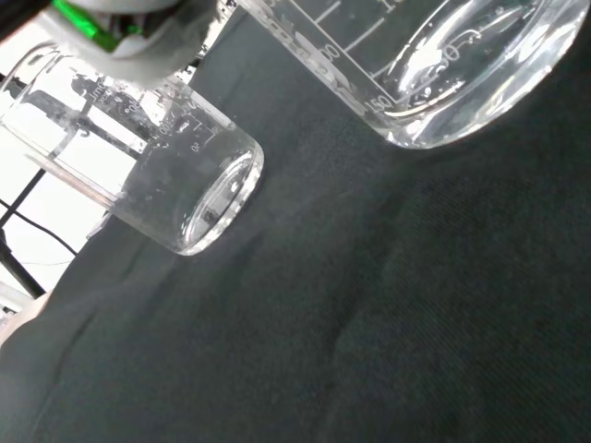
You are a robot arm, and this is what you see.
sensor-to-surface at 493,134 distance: 0.126 m
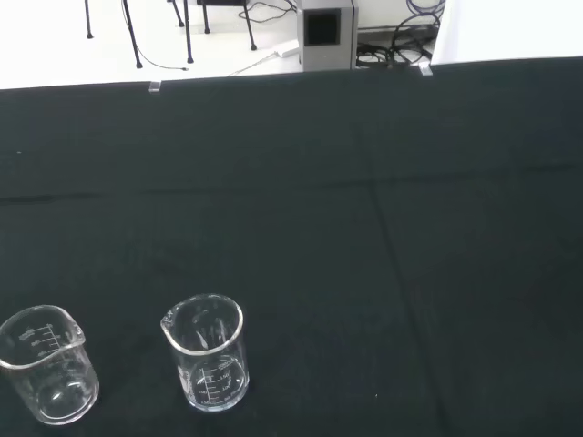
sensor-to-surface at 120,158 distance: 0.840 m
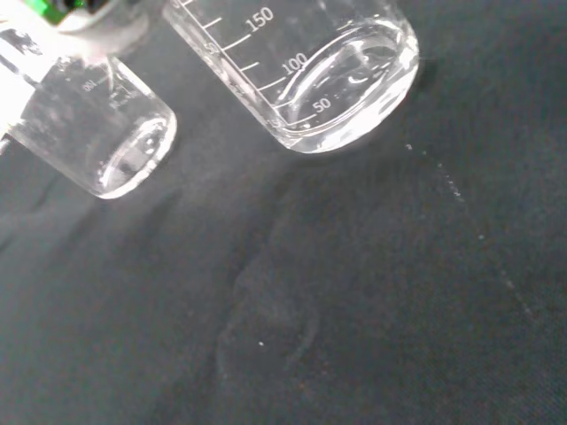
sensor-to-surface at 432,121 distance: 0.169 m
